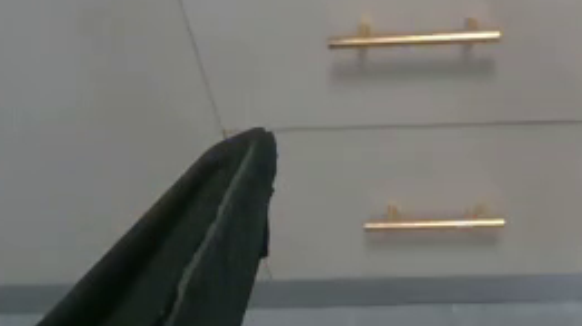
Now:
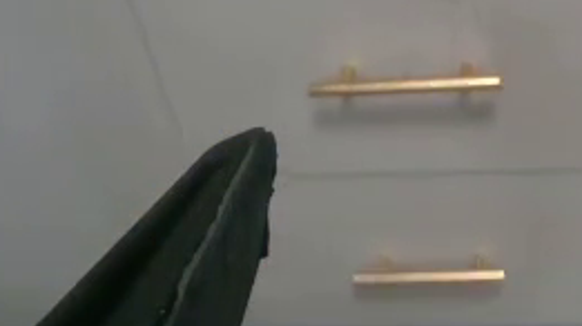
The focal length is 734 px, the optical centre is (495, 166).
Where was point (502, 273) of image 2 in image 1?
[503, 221]
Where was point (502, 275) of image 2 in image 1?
[503, 223]
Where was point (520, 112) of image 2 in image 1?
[519, 65]
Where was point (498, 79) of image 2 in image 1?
[498, 32]
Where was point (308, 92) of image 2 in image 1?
[327, 45]
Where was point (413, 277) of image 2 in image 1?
[420, 229]
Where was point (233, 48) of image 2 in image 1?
[258, 6]
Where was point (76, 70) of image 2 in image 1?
[116, 27]
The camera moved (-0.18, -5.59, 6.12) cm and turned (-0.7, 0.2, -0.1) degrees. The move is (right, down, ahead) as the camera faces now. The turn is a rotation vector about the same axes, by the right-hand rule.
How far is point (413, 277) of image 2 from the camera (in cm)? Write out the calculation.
Match in image 1: (420, 229)
Lens distortion: small
With the camera's turn undone = (420, 229) rotated by (0.7, -0.2, 0.1) degrees = (417, 220)
Disparity in y = 220 - 277 = -57 px
Pixels from centre = 220 - 166 = 54 px
Depth = (focal length × move down - pixels from centre × move ahead) / disparity = (734 × (-5.59) - 54 × 6.12) / (-57) = (-4103.06 - 330.48) / (-57) = -4433.54 / (-57) = 77.8 cm
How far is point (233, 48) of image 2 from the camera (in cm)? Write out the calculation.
Match in image 1: (258, 6)
Lens distortion: small
With the camera's turn undone = (258, 6) rotated by (0.7, -0.2, 0.1) degrees = (255, -4)
Disparity in y = -4 - 48 = -52 px
Pixels from centre = -4 - 166 = -170 px
Depth = (focal length × move down - pixels from centre × move ahead) / disparity = (734 × (-5.59) - (-170) × 6.12) / (-52) = (-4103.06 - (-1040.4)) / (-52) = -3062.66 / (-52) = 58.9 cm
